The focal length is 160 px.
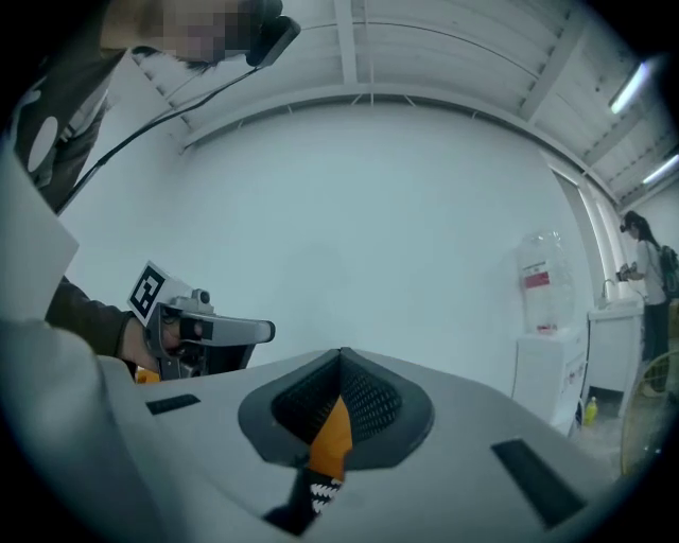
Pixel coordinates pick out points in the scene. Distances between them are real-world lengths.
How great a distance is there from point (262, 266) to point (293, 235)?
22.2 cm

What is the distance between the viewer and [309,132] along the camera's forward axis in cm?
96.2

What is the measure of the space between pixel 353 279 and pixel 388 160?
0.745m

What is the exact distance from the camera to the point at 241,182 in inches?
36.27

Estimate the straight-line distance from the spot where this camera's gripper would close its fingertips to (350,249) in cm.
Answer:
64.8

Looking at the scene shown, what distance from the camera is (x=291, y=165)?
0.895 meters

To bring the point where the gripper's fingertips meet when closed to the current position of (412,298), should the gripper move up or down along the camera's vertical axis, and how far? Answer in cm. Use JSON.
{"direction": "down", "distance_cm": 6.5}

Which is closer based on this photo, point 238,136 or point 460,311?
point 460,311

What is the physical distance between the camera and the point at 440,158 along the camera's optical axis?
0.798 metres

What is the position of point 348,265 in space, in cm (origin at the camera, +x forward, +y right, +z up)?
(71.9, 3.4, 2.5)

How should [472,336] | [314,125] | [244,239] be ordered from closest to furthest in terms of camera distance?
[472,336] < [244,239] < [314,125]

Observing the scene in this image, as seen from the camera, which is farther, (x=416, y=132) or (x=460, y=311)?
(x=416, y=132)

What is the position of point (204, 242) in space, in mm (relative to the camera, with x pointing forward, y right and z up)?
(852, -893, 190)

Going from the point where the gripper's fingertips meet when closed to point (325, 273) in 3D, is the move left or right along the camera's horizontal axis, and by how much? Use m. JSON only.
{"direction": "left", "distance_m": 0.065}

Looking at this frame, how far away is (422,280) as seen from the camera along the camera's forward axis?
2.180 ft

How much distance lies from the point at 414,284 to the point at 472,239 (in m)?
0.415

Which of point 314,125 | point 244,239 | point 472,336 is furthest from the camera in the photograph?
point 314,125

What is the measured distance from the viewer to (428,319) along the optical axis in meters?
0.627

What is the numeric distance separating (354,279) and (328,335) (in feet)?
0.892

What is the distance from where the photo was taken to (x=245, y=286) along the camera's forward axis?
0.754m

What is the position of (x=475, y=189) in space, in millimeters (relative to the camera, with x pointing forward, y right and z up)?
(731, 809, 493)

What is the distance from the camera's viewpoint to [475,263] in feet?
2.123

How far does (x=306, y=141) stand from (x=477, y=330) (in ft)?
4.986

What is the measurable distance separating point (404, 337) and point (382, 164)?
928 mm

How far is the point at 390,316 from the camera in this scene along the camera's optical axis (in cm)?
65.0

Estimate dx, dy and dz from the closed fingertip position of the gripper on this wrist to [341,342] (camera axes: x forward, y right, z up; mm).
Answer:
(545, 8, -250)

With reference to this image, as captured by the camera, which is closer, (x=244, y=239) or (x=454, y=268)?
(x=454, y=268)
